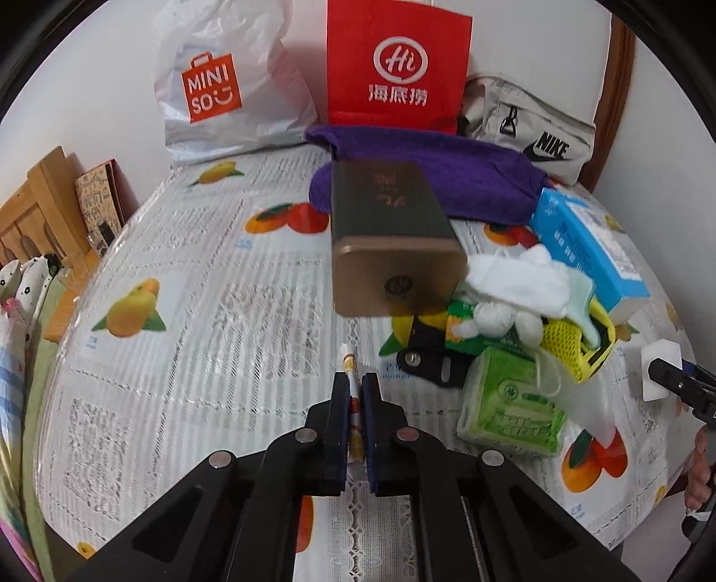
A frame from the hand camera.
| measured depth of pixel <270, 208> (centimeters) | 26 |
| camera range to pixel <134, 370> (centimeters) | 15 |
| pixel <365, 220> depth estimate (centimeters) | 16 |
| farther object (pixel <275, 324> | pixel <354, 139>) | pixel <354, 139> |
